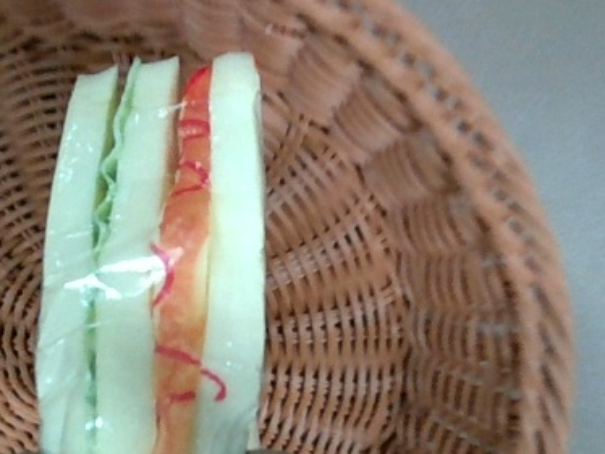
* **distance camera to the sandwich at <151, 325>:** 4.8 in.
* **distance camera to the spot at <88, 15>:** 7.5 in.
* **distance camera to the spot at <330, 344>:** 8.9 in.
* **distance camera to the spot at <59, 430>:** 4.7 in.
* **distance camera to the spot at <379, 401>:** 9.2 in.
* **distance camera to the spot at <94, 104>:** 5.6 in.
